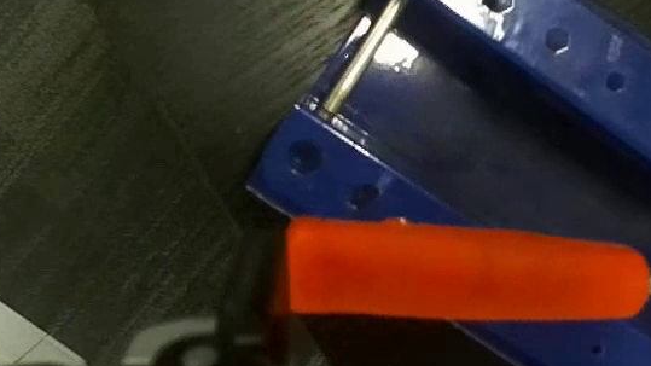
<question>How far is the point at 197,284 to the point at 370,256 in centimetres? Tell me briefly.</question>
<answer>Looks like 124.5 cm.</answer>
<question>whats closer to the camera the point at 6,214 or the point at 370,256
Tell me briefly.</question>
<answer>Looks like the point at 370,256.</answer>
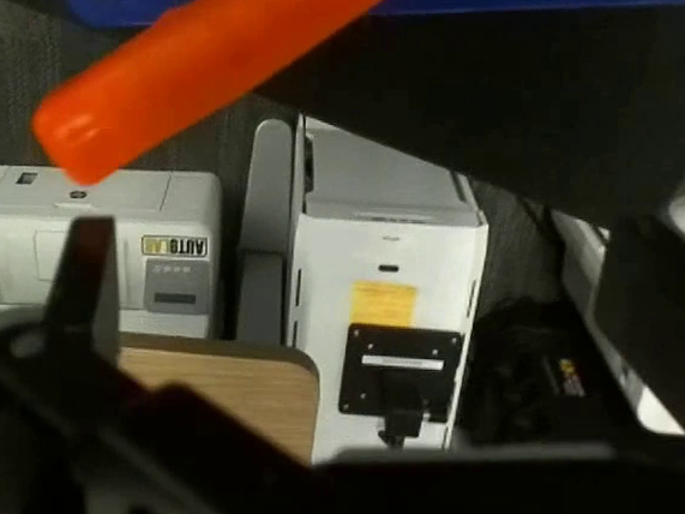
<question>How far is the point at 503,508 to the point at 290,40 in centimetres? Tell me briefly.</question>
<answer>Looks like 9.5 cm.</answer>
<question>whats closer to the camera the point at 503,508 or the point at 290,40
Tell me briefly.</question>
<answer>Looks like the point at 503,508.</answer>
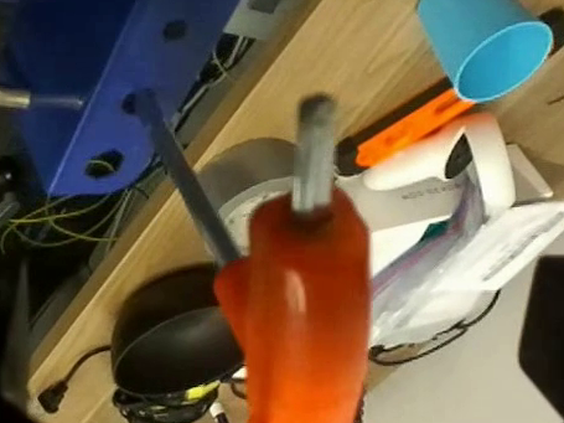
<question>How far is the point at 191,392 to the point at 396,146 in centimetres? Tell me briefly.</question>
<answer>Looks like 39.4 cm.</answer>
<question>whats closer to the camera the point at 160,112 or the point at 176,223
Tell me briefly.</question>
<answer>Looks like the point at 160,112.</answer>
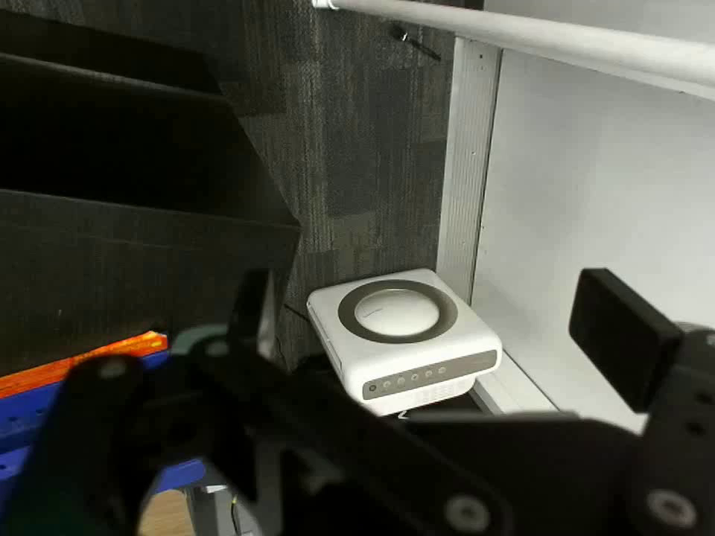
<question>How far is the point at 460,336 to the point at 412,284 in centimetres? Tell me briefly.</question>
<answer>Looks like 31.5 cm.</answer>
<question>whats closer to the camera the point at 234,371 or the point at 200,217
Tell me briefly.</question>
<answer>Looks like the point at 234,371.</answer>
